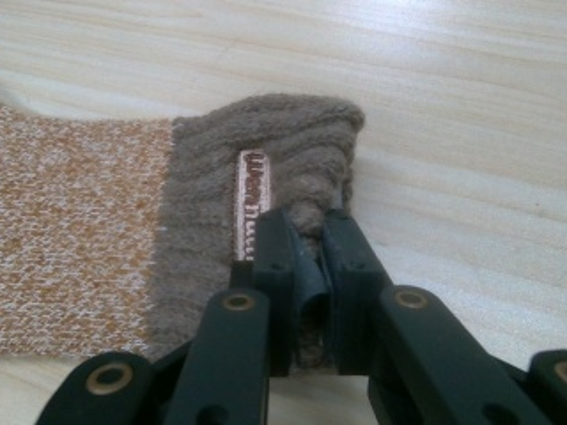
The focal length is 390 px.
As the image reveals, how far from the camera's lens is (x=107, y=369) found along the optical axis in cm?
5.7

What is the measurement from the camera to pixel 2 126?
0.534 ft

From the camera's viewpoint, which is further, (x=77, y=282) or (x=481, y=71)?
(x=481, y=71)

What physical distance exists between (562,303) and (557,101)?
7.0 cm

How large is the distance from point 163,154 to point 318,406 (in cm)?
10.0

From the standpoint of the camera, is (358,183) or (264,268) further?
(358,183)

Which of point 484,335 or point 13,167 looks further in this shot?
point 13,167

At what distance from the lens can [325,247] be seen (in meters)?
0.090

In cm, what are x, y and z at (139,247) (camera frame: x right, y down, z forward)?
(-4.6, 1.1, 12.1)

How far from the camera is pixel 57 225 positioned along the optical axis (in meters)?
0.132

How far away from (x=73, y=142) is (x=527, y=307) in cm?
17.4

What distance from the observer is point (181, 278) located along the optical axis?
4.30 inches

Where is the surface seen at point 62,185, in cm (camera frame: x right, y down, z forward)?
(-8.5, -1.1, 14.4)

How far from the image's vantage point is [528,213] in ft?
0.414

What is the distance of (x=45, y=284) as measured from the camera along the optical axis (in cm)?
11.9

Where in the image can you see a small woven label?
[248,202]

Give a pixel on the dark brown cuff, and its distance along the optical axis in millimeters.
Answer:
(289,160), 112 millimeters

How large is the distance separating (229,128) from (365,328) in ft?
0.265

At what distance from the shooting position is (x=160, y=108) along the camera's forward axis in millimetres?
161
